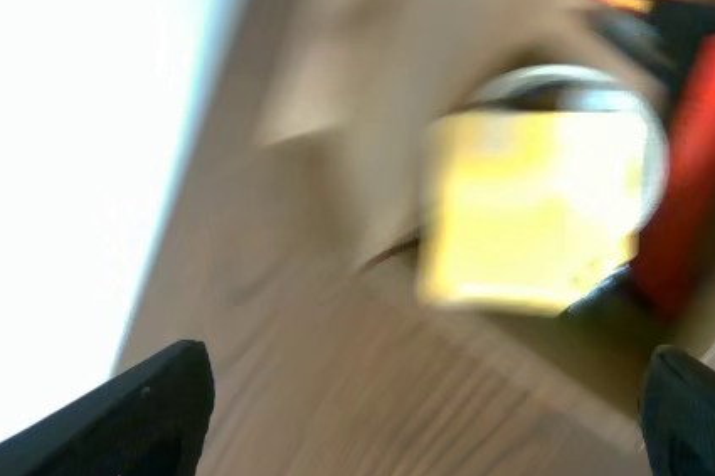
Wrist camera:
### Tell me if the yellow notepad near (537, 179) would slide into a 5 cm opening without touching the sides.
No

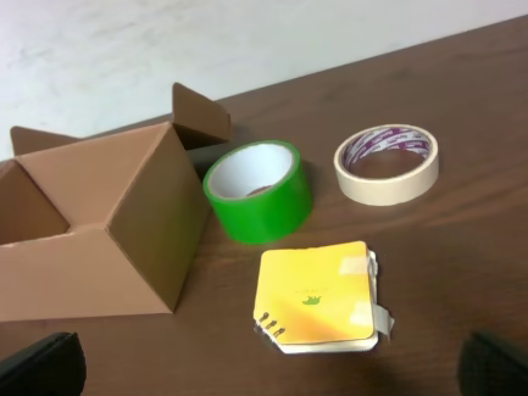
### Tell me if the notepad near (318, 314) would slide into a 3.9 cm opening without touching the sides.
No

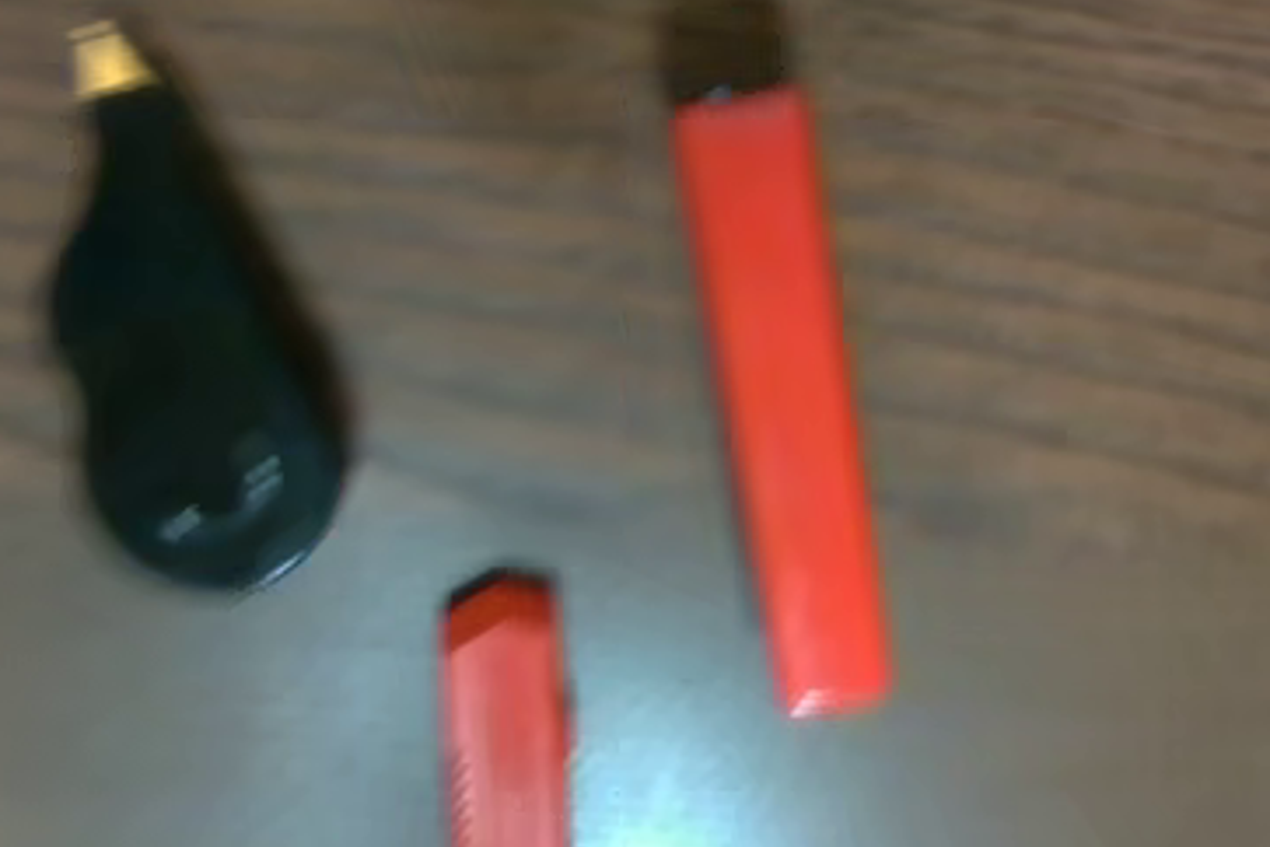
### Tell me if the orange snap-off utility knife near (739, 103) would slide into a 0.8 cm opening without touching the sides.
No

